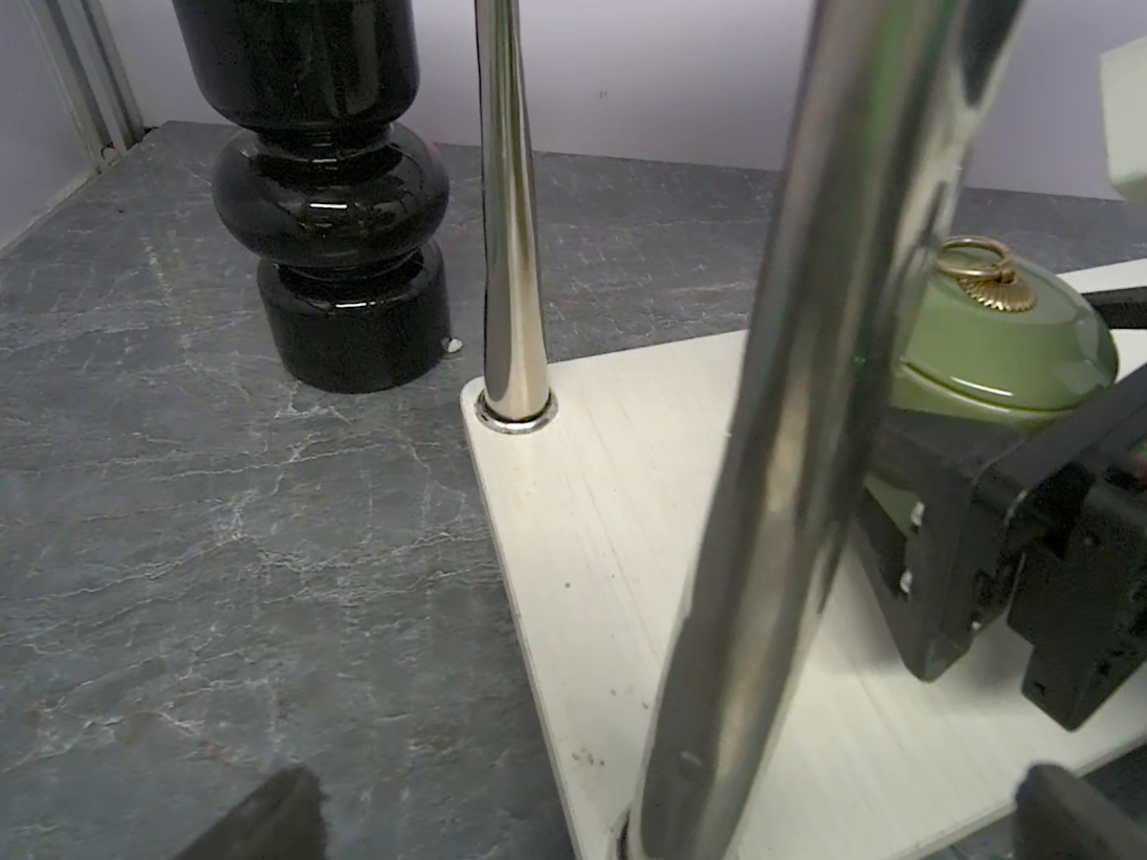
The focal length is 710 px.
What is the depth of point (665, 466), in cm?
25.7
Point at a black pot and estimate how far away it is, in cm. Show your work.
Location: (332, 183)
Endpoints: (213, 183), (416, 136)
Size in pixels = sqrt((416 - 213)**2 + (183 - 136)**2) = 208 px
Actual size ~ 8.9 cm
Depth = focal length * actual size / size in pixels = 710 * 8.9 / 208 = 30.4 cm
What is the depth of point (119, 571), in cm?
27.9
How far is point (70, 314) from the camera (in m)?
0.389
